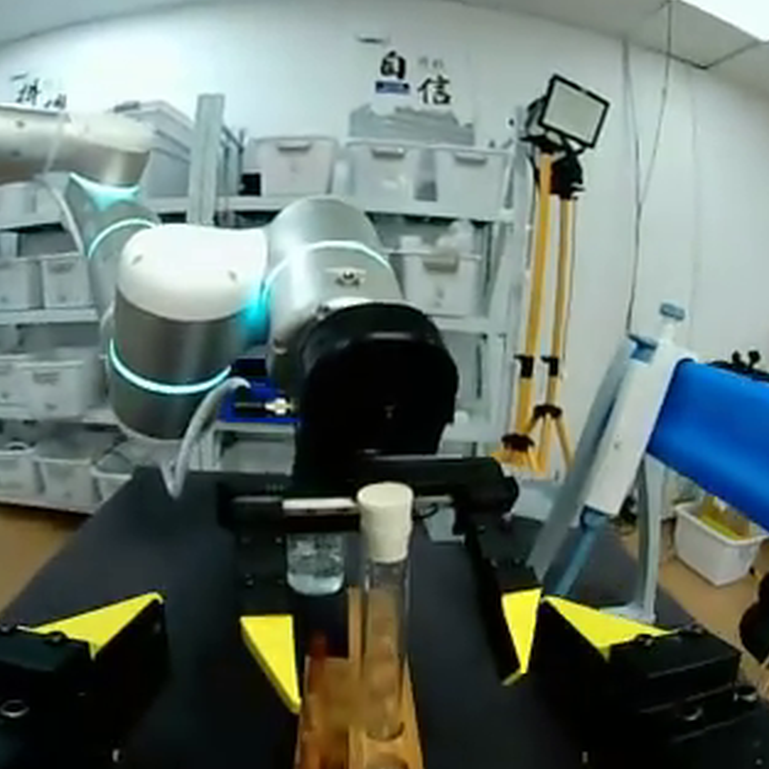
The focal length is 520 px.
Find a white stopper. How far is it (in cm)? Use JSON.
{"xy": [384, 504], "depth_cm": 18.1}
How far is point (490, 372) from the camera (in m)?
2.301
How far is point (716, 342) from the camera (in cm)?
241.3
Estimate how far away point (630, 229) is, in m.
2.254
